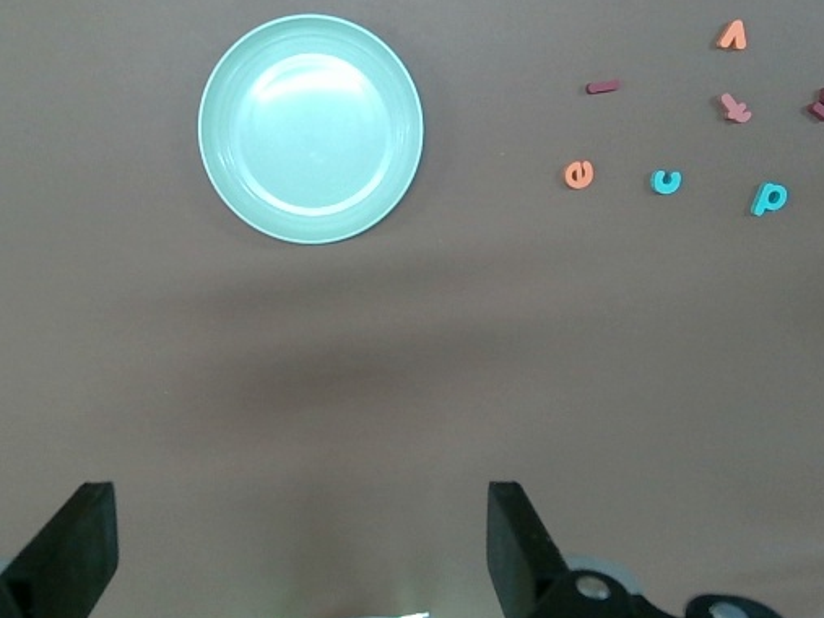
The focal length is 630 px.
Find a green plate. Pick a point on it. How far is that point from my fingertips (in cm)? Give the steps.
Where the fingertips would meet: pixel (303, 495), depth ~ 16.4 cm
Green plate: pixel (311, 127), depth ~ 57.1 cm
Ahead = object depth - fingertip depth = 57.1 - 16.4 = 40.7 cm
Right of the fingertips ~ -1.9 cm
Down from the fingertips ~ -18.0 cm
Straight-line distance = sqrt(ahead**2 + right**2 + down**2) = sqrt(40.7**2 + (-1.9)**2 + (-18.0)**2) = 44.5 cm
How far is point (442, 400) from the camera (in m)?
0.630
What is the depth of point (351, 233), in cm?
57.1
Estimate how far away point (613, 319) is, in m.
0.613
